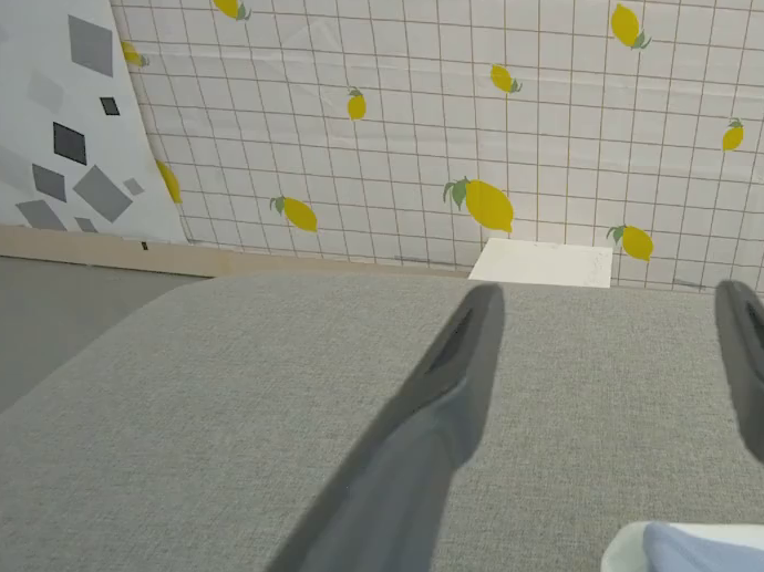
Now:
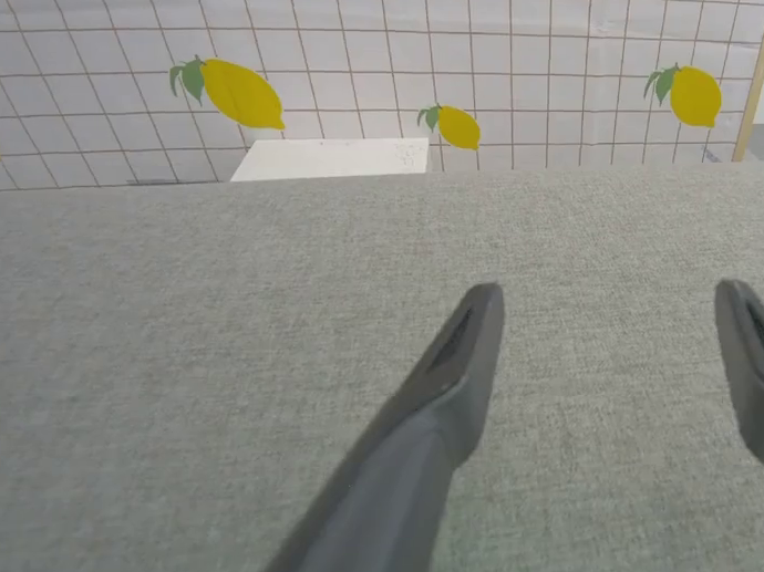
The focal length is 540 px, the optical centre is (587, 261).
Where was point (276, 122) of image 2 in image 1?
[506, 226]
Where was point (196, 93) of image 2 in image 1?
[458, 201]
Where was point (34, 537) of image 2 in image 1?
[541, 442]
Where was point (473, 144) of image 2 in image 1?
[646, 256]
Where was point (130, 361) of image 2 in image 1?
[551, 377]
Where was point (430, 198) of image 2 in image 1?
[672, 312]
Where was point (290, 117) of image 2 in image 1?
[517, 224]
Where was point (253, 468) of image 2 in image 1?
[623, 431]
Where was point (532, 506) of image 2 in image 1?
[750, 468]
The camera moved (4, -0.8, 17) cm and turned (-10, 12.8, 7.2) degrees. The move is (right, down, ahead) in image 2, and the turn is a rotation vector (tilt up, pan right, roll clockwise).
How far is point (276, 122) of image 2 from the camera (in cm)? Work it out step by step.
Match in image 1: (506, 226)
Lens distortion: small
Corrected for the turn = (506, 226) rotated by (10, -12.8, -7.2) degrees = (362, 143)
Shift in x = 362 − 276 = 86 px
Pixels from centre = 362 − 587 = -225 px
Depth = (focal length × move right − pixels from centre × move ahead) / shift = (540 × 4 − (-225) × 17) / 86 = (2160 − (-3825)) / 86 = 5985 / 86 = 69.6 cm
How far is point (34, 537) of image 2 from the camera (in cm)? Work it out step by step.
Match in image 1: (541, 442)
Lens distortion: too large to triangulate
Depth ≈ 10.7 cm
